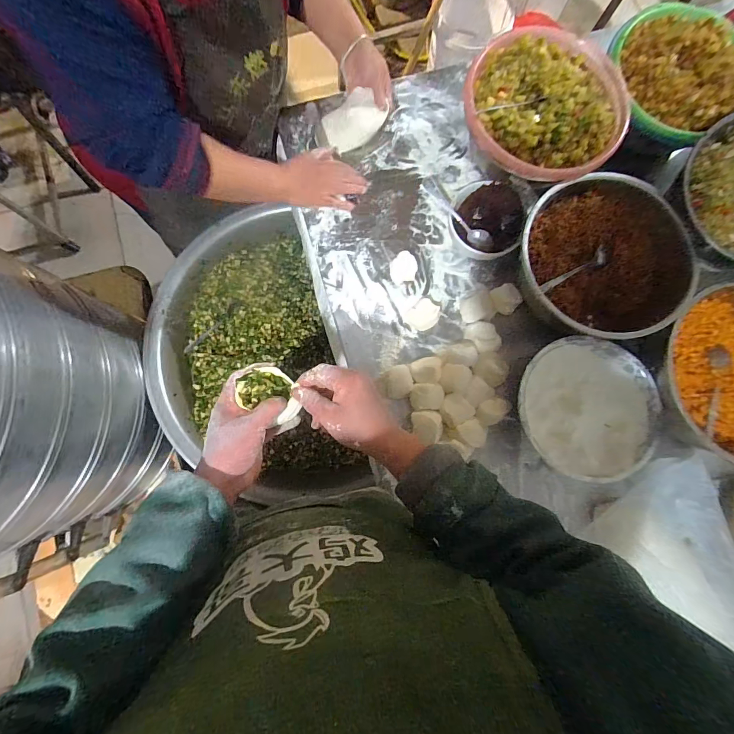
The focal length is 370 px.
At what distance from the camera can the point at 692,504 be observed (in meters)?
0.598

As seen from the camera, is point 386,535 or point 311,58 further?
point 311,58

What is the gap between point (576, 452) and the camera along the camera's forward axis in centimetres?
58.6

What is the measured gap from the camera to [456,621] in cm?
24.7

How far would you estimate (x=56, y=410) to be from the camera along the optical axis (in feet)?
1.846

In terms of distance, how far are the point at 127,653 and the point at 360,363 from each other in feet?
1.515

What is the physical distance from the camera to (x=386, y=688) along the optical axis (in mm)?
198

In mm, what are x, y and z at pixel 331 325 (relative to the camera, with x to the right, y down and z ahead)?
(-65, -75, 677)

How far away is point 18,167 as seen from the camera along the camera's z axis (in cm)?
163.5

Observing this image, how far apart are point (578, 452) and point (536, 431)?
7.6cm

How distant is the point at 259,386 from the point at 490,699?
364mm

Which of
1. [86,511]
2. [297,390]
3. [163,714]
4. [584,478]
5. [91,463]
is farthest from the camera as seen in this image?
[86,511]

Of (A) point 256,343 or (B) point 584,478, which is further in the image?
(A) point 256,343

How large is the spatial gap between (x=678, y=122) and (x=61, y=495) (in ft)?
3.925

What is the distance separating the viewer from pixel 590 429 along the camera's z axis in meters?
0.598

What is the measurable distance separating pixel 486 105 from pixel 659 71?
0.925 feet

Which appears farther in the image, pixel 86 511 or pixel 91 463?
pixel 86 511

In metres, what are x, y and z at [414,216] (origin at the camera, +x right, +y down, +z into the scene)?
(0.088, -0.279, 0.693)

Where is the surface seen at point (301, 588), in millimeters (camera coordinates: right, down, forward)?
(-48, 163, 275)

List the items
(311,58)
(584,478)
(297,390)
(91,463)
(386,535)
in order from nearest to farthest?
(386,535) → (297,390) → (584,478) → (91,463) → (311,58)

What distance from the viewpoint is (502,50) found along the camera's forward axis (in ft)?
1.939

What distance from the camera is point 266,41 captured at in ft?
1.806

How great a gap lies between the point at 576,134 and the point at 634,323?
31.1 centimetres
